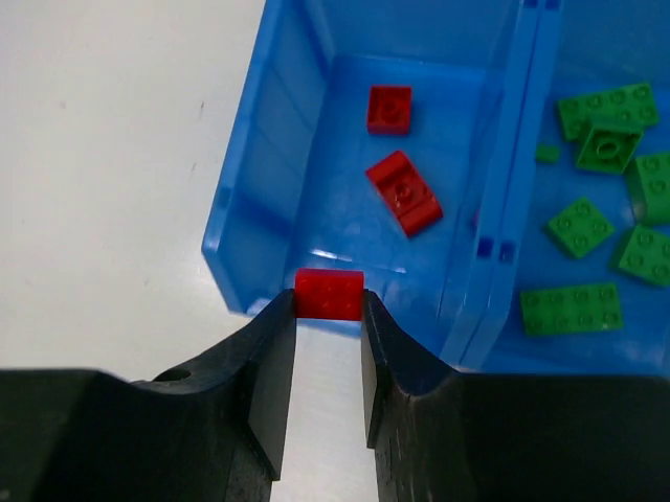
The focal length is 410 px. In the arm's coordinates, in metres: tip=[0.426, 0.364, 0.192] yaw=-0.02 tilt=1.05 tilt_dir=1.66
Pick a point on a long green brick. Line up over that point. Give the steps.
Long green brick: at (647, 175)
Going straight down, the gripper lands at: (328, 300)
Offset right in the picture ≈ 0.187 m
Offset up in the picture ≈ 0.091 m
Picture right, in the arm's axes = (cos(yaw), sin(yaw)) = (cos(-0.02), sin(-0.02)) = (1.000, -0.020)
Picture up, in the arm's axes = (-sin(yaw), cos(yaw)) = (0.020, 1.000)
Move = offset right × picture right + offset up × picture up = 0.187 × (1.000, -0.020) + 0.091 × (0.020, 1.000) = (0.189, 0.087) m
New position = tip + move = (0.426, 0.364) + (0.189, 0.087) = (0.615, 0.451) m
Distance to move = √(0.189² + 0.087²) = 0.208 m
Lined up already (within 0.02 m)? 0.208 ≥ 0.02, so no
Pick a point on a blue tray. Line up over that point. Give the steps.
Blue tray: at (296, 204)
Going straight down, the gripper lands at: (328, 300)
Offset right in the picture ≈ -0.062 m
Offset up in the picture ≈ 0.082 m
Picture right, in the arm's axes = (cos(yaw), sin(yaw)) = (cos(-0.02), sin(-0.02)) = (1.000, -0.020)
Picture up, in the arm's axes = (-sin(yaw), cos(yaw)) = (0.020, 1.000)
Move = offset right × picture right + offset up × picture up = -0.062 × (1.000, -0.020) + 0.082 × (0.020, 1.000) = (-0.060, 0.083) m
New position = tip + move = (0.426, 0.364) + (-0.060, 0.083) = (0.366, 0.447) m
Distance to move = √((-0.060)² + 0.083²) = 0.102 m
Lined up already (within 0.02 m)? 0.102 ≥ 0.02, so no
